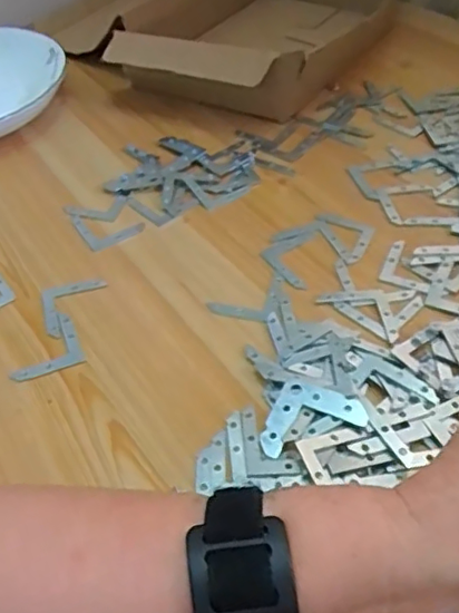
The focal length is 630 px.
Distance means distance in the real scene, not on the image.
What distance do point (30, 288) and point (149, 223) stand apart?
10.1 centimetres

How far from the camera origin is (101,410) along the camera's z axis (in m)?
0.342

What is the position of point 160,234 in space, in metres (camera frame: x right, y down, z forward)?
(-0.050, -0.052, 0.449)

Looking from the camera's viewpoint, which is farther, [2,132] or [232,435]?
[2,132]

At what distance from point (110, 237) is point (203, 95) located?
0.208 meters

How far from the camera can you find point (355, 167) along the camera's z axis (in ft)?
1.670

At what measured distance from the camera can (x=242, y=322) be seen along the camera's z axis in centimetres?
38.8

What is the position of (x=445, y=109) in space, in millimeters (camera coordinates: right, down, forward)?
(192, -176, 569)

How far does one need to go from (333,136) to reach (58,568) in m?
0.424

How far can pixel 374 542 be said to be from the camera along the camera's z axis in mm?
219

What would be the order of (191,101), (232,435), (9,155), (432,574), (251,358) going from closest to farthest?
(432,574)
(232,435)
(251,358)
(9,155)
(191,101)

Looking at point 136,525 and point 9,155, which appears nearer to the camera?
point 136,525

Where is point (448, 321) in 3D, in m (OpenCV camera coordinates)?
(0.129, 0.008, 0.383)

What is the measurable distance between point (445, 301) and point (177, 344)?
0.546ft

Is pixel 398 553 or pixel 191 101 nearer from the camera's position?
pixel 398 553

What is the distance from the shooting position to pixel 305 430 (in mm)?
327

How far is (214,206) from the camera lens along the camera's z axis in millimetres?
475

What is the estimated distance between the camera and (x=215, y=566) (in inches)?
8.68

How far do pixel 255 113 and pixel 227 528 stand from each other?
43.0 centimetres

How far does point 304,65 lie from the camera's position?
0.536 m

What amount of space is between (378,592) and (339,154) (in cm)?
38.0

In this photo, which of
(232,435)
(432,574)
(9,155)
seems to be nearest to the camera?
(432,574)

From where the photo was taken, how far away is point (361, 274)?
0.418 meters
